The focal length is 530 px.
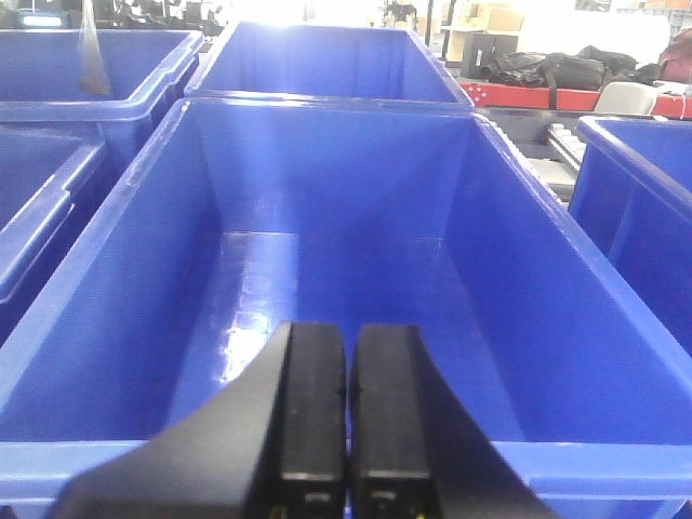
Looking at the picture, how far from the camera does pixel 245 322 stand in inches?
20.77

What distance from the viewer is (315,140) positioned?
616 millimetres

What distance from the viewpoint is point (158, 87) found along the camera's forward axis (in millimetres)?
559

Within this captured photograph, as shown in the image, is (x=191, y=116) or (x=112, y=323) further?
(x=191, y=116)

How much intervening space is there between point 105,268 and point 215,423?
0.994ft

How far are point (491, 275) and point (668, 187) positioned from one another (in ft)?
0.555

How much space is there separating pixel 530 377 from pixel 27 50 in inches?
30.84

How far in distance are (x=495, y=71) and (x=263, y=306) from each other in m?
2.002

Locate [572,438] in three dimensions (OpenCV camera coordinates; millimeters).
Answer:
(163, 138, 366)

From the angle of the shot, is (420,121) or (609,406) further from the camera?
(420,121)

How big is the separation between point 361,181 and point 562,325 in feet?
1.033

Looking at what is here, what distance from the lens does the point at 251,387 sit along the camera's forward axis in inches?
3.51

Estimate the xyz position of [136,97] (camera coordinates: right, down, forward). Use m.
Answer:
(-0.187, -0.132, 0.517)

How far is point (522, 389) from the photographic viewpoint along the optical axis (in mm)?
441

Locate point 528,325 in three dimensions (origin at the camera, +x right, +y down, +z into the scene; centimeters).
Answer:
(16.0, 7.4, 44.0)

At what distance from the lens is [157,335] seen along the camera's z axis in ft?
1.501

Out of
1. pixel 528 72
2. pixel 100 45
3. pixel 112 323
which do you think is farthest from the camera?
pixel 528 72

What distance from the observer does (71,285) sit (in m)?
0.311

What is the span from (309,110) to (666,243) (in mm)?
373

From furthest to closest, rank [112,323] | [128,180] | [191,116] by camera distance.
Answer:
[191,116] → [128,180] → [112,323]

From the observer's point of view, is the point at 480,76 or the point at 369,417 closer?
the point at 369,417

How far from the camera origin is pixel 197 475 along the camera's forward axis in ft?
0.204

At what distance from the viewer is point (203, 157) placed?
0.619 metres
